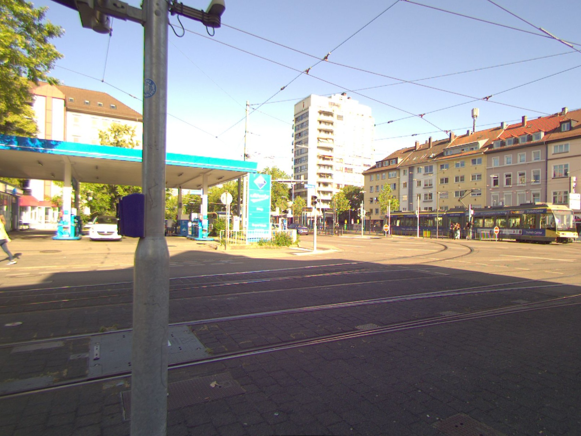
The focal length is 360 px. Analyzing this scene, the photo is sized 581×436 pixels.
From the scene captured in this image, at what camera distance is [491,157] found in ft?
200

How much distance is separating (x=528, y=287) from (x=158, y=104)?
28.2ft

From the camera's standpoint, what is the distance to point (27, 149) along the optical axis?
1888cm

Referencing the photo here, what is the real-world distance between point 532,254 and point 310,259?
1024 cm

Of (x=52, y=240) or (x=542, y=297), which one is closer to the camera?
(x=542, y=297)

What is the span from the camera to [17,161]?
2358 centimetres

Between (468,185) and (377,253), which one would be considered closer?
(377,253)

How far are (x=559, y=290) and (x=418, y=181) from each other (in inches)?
2824

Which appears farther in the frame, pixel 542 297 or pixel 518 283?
pixel 518 283

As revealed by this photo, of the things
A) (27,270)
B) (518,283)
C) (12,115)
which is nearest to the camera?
(518,283)

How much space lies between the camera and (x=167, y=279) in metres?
8.20

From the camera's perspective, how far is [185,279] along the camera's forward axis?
27.0 feet

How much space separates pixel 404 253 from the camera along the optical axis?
15.6m

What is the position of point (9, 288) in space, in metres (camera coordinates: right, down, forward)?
(-5.33, 1.30, 7.08)

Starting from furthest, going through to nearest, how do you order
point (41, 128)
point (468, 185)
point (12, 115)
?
1. point (468, 185)
2. point (41, 128)
3. point (12, 115)

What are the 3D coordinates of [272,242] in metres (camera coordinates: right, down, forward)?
(-0.97, 1.26, 19.35)

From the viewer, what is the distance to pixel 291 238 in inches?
826

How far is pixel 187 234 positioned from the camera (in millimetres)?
27282

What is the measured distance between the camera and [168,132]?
164 cm

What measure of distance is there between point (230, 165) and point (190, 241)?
17.7 feet

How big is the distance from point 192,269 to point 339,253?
7672 millimetres

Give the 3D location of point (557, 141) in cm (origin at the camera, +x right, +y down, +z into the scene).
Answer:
(3998, -1094, 5164)

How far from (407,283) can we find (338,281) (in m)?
1.55
